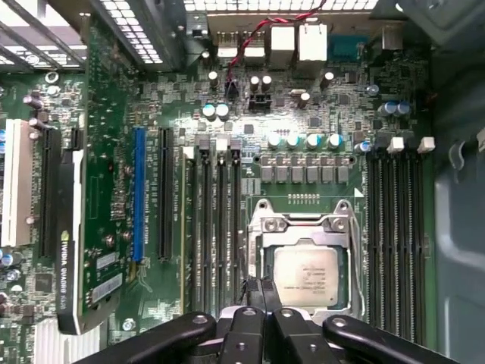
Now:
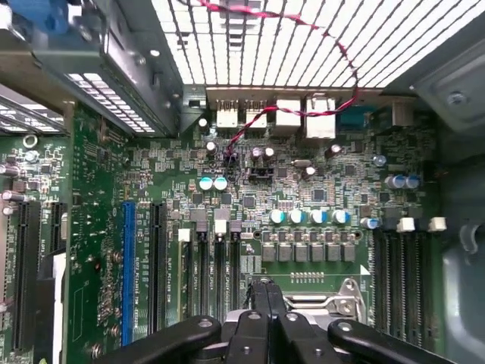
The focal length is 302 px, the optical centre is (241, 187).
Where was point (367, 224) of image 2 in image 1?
[360, 147]
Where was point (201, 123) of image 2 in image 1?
[204, 55]
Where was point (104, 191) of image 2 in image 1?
[117, 104]
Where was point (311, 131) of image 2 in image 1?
[303, 53]
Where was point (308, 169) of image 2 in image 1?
[303, 95]
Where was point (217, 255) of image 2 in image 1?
[219, 178]
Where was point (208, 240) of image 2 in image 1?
[211, 164]
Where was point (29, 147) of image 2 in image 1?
[51, 82]
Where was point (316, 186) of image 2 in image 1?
[312, 114]
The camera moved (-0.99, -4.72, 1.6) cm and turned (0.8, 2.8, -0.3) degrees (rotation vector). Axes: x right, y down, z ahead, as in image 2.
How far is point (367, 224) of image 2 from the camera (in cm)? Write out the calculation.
In image 1: (360, 147)
Lens distortion: small
Without the rotation = (360, 147) rotated by (-0.8, -2.8, 0.3) degrees = (343, 153)
Disparity in y = 153 − 224 = -71 px
Pixels from centre = 153 − 187 = -34 px
Depth = (focal length × move down − pixels from centre × move ahead) ÷ disparity = (302 × (-4.72) − (-34) × 1.6) ÷ (-71) = (-1425.44 − (-54.4)) ÷ (-71) = -1371.04 ÷ (-71) = 19.3 cm
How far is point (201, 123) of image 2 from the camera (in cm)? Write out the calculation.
In image 1: (204, 55)
Lens distortion: small
Without the rotation = (204, 55) rotated by (-0.8, -2.8, 0.3) degrees = (190, 59)
Disparity in y = 59 − 123 = -64 px
Pixels from centre = 59 − 187 = -128 px
Depth = (focal length × move down − pixels from centre × move ahead) ÷ disparity = (302 × (-4.72) − (-128) × 1.6) ÷ (-64) = (-1425.44 − (-204.8)) ÷ (-64) = -1220.64 ÷ (-64) = 19.1 cm
